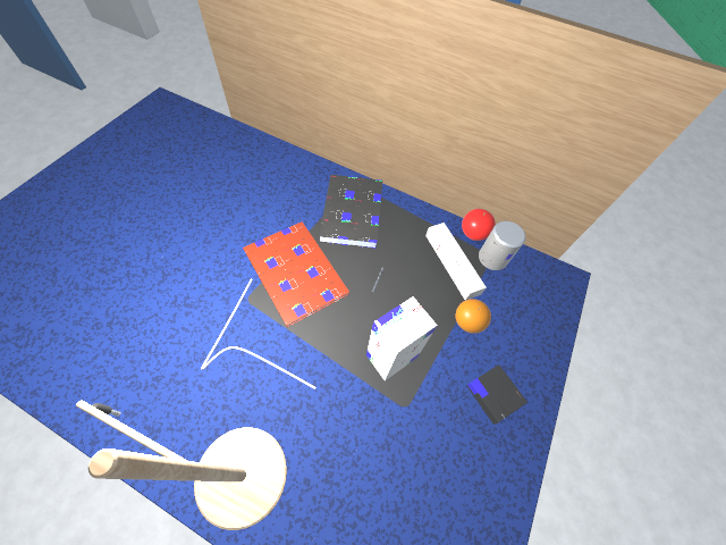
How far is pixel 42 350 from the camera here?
744mm

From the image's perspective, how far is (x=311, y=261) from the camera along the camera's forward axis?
0.874 meters

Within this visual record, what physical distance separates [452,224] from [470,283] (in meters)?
0.202

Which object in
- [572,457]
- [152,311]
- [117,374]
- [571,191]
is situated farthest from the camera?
[572,457]

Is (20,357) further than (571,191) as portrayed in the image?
No

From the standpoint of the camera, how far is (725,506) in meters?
1.406

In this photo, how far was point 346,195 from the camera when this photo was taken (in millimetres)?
967

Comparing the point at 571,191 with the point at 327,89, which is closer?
the point at 571,191

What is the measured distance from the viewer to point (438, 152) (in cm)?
118.8

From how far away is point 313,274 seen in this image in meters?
0.857

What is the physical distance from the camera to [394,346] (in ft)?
1.963

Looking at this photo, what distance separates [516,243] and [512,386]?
0.307m

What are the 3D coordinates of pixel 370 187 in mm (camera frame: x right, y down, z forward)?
(20, -228, 986)

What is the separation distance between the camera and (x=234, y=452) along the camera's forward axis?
2.167ft

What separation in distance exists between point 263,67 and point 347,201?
0.678 m

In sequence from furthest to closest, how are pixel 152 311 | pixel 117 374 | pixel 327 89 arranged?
pixel 327 89 > pixel 152 311 > pixel 117 374

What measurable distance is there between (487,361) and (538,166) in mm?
616

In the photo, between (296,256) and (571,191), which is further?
(571,191)

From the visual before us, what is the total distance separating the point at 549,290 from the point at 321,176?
666mm

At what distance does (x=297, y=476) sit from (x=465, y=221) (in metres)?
0.669

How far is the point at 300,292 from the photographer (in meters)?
0.832

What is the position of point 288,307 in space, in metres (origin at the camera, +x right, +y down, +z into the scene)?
(-0.165, 0.077, 0.812)

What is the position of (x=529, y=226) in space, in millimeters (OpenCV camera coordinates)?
(565, -156, 1243)
